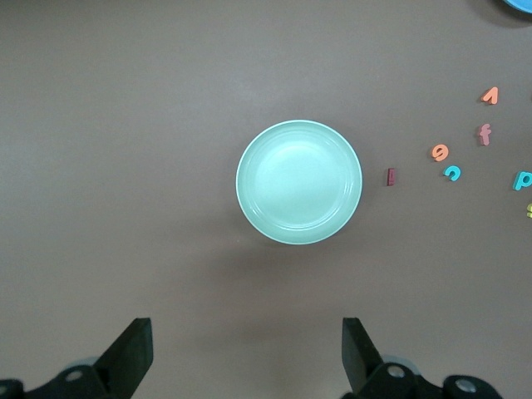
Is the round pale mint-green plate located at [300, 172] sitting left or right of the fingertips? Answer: Right
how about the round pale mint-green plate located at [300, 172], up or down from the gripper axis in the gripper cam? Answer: Up
